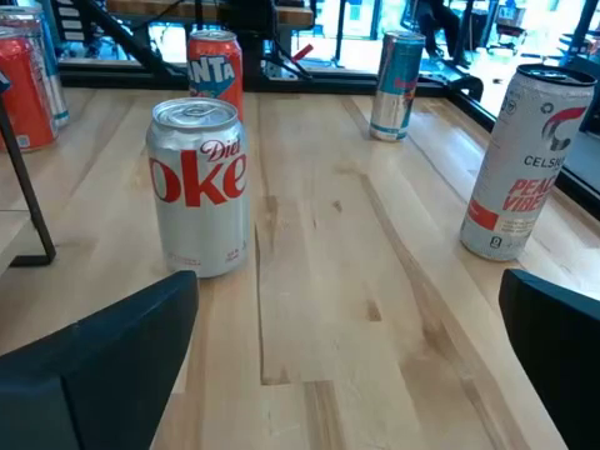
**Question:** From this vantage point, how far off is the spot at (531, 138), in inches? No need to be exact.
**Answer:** 11 in

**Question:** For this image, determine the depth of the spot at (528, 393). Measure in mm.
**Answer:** 251 mm

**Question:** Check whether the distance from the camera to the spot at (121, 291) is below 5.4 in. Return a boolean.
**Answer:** False

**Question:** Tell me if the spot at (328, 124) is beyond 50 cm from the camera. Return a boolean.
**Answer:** True

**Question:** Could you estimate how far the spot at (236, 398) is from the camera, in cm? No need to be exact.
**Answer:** 24 cm

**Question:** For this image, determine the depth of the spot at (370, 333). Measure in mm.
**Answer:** 284 mm

